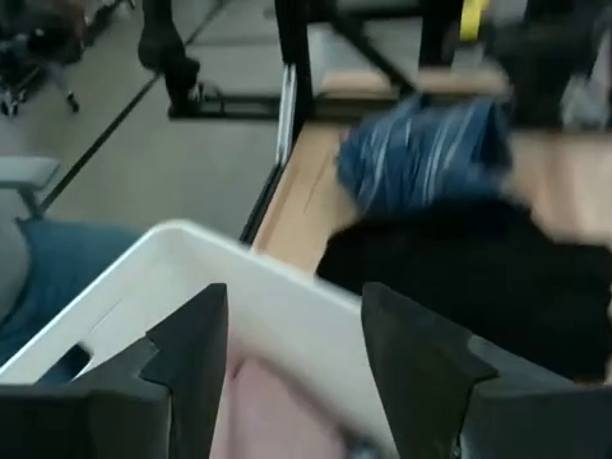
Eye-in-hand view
1. need to line the fingers up with the black garment at [464, 255], which way, left or right? Format: JSON
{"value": "right"}
2. Would moving the gripper 60 cm in its pointing direction leave it still before the black garment at [464, 255]? Format: JSON
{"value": false}
